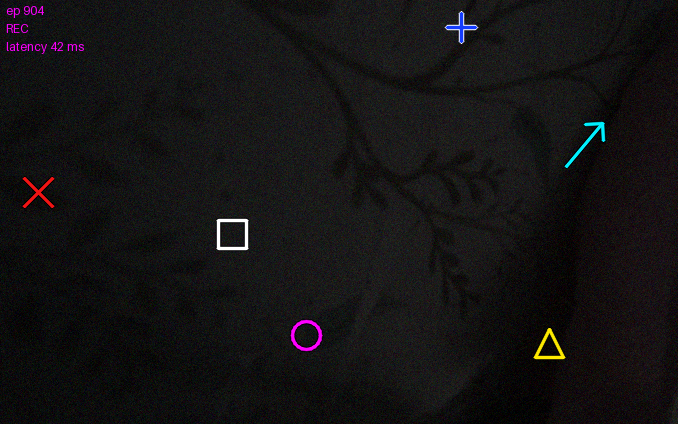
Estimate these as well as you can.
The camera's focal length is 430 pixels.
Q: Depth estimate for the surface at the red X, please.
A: Roughly 0.055 meters
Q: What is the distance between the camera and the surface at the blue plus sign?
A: Roughly 0.085 meters
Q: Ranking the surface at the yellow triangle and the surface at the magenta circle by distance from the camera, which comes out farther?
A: The surface at the yellow triangle
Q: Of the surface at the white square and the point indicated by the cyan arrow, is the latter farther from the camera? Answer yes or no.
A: Yes
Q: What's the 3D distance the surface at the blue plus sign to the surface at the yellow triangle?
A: Roughly 0.096 meters
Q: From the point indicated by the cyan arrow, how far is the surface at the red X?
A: Roughly 0.137 meters
